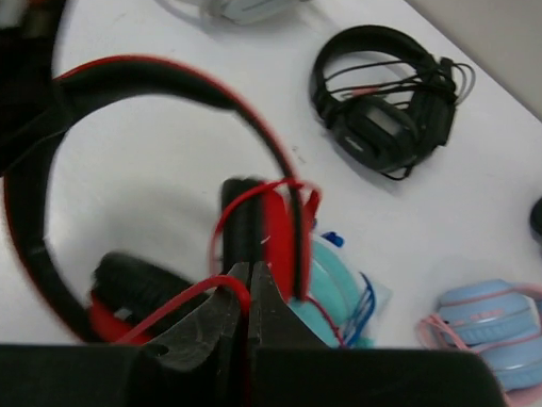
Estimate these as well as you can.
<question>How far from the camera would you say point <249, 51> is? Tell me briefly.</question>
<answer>The distance from the camera to point <249, 51> is 48.5 centimetres.</answer>
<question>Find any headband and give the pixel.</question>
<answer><129, 75></answer>
